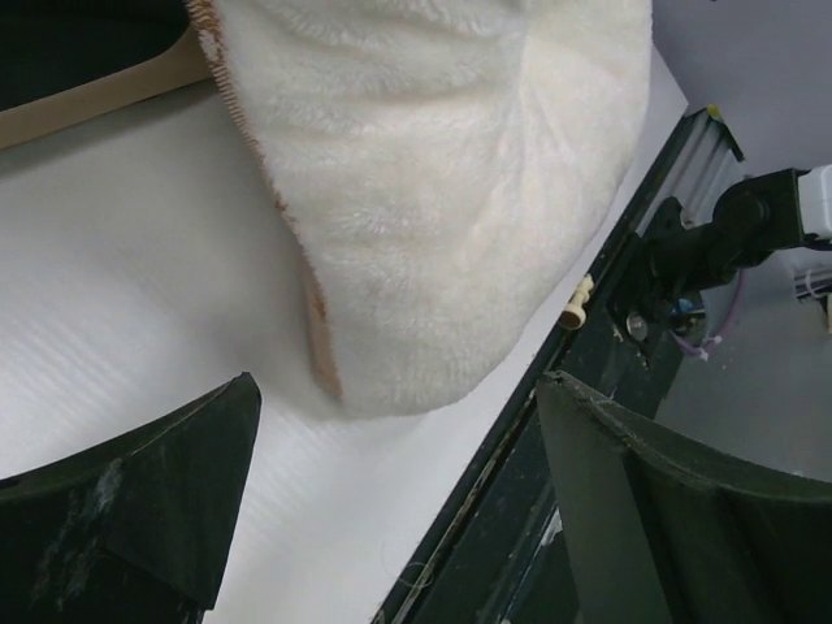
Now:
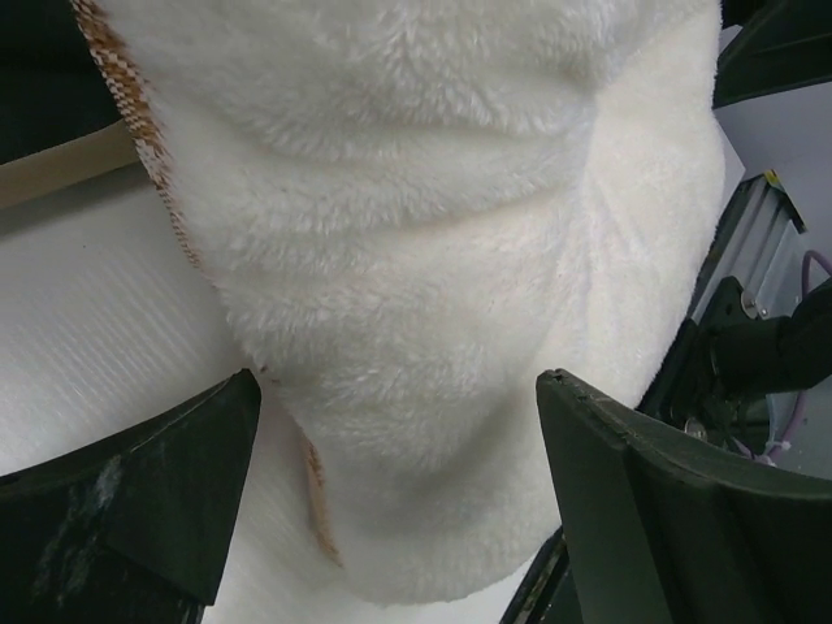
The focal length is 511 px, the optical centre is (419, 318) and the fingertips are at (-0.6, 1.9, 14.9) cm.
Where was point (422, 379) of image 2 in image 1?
[399, 218]
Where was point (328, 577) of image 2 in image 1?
[329, 414]
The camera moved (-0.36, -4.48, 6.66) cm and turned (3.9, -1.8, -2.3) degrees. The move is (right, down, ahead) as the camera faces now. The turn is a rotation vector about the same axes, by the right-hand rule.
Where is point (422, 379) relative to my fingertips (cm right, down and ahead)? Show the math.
In image 1: (399, 218)
Lens distortion: small
Corrected for the turn = (399, 218) rotated by (-3.9, 1.8, 2.3) degrees = (418, 253)
Parallax in y = 253 − 379 = -126 px
Pixels from centre = 253 − 318 = -65 px
Depth = (focal length × move down − pixels from centre × move ahead) ÷ parallax = (511 × (-4.48) − (-65) × 6.66) ÷ (-126) = (-2289.28 − (-432.9)) ÷ (-126) = -1856.38 ÷ (-126) = 14.7 cm
Right of the camera = (x − centre x) × depth ÷ focal length = (422 − 419) × 14.7 ÷ 511 = 0.1 cm
Down from the camera = (y − centre y) × depth ÷ focal length = (379 − 318) × 14.7 ÷ 511 = 1.8 cm
Offset = (right, down, depth) − fingertips = (0.1, 1.8, 14.7) − (-0.6, 1.9, 14.9) = (0.7, -0.1, -0.2) cm
Is that point where the fingertips would close? yes
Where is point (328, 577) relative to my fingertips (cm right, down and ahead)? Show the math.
In image 1: (329, 414)
Lens distortion: small
Corrected for the turn = (329, 414) rotated by (-3.9, 1.8, 2.3) degrees = (340, 446)
Parallax in y = 446 − 577 = -131 px
Pixels from centre = 446 − 318 = 128 px
Depth = (focal length × move down − pixels from centre × move ahead) ÷ parallax = (511 × (-4.48) − 128 × 6.66) ÷ (-131) = (-2289.28 − 852.48) ÷ (-131) = -3141.76 ÷ (-131) = 24.0 cm
Right of the camera = (x − centre x) × depth ÷ focal length = (328 − 419) × 24.0 ÷ 511 = -4.3 cm
Down from the camera = (y − centre y) × depth ÷ focal length = (577 − 318) × 24.0 ÷ 511 = 12.2 cm
Offset = (right, down, depth) − fingertips = (-4.3, 12.2, 24.0) − (-0.6, 1.9, 14.9) = (-3.7, 10.3, 9.1) cm
Is that point where the fingertips would close? no
